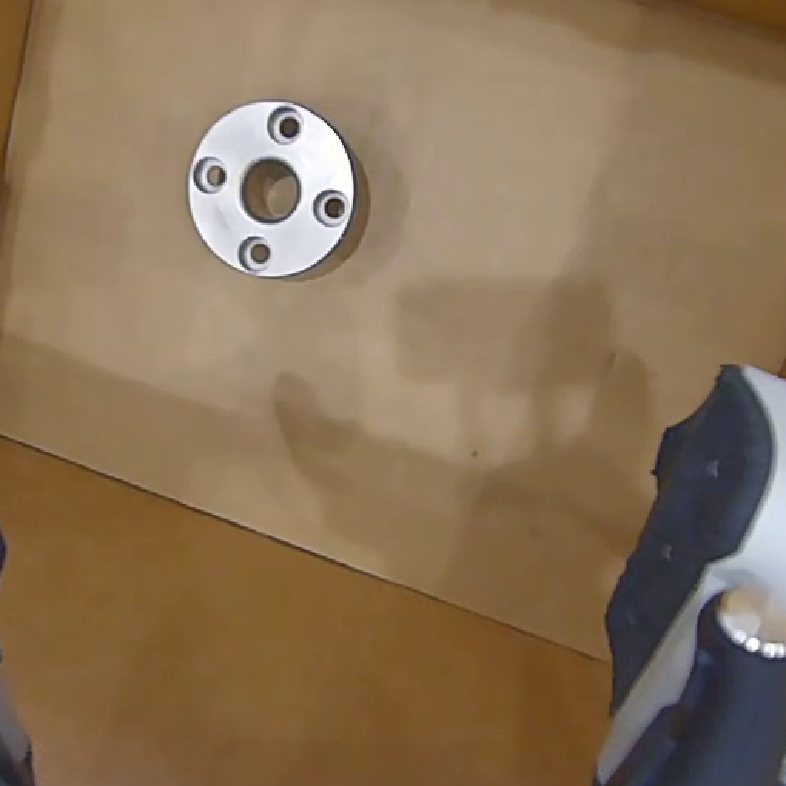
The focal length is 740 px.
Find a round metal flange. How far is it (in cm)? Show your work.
Pixel: (273, 182)
Opposite edges: (272, 100), (272, 276)
Span in the image = 276 - 100 = 176 px
Actual span ≈ 5.8 cm
Depth = focal length · actual span / span in the image = 740 · 5.8 / 176 = 24.4 cm
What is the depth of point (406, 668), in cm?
23.6
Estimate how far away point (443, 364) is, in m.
0.261
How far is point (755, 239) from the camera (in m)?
0.229
